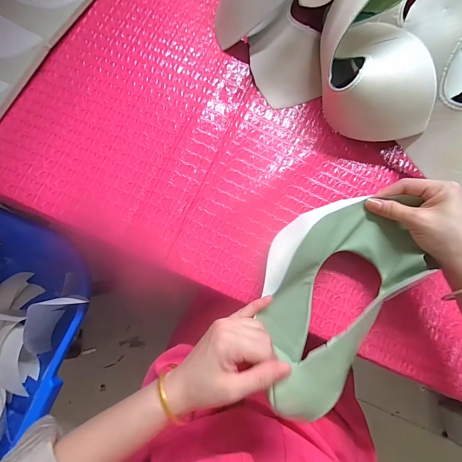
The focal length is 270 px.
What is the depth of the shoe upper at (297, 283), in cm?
27.0
